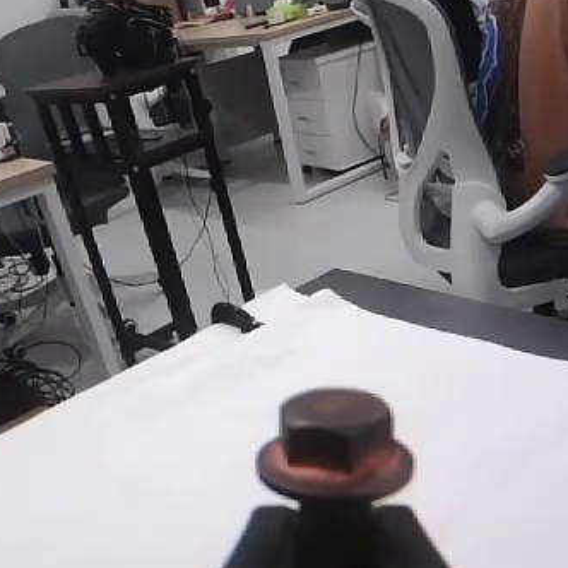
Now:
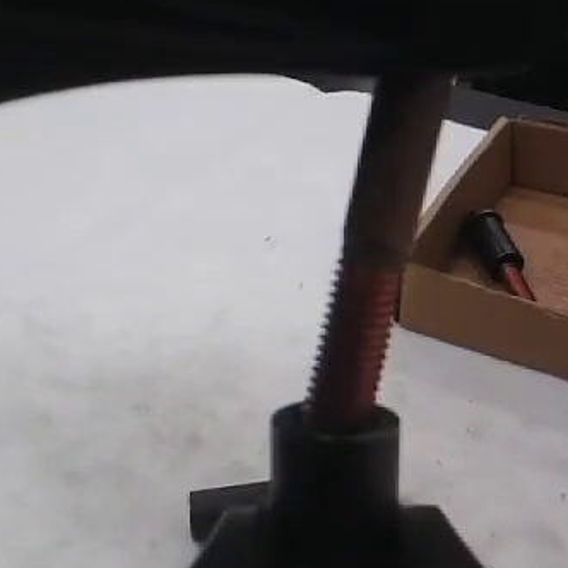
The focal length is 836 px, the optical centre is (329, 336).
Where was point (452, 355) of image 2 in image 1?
out of view
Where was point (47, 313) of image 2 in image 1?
out of view
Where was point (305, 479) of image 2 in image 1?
moved
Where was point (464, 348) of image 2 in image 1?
out of view
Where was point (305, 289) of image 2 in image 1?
out of view
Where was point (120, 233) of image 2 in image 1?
[444, 542]
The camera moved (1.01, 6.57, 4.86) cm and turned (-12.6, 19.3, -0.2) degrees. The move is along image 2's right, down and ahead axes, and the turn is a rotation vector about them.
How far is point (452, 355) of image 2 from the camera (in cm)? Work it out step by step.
Match in image 1: out of view, so can't triangulate
Depth ≈ 37.9 cm
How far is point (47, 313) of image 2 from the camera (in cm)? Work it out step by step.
Match in image 1: out of view, so can't triangulate
Depth ≈ 40.3 cm
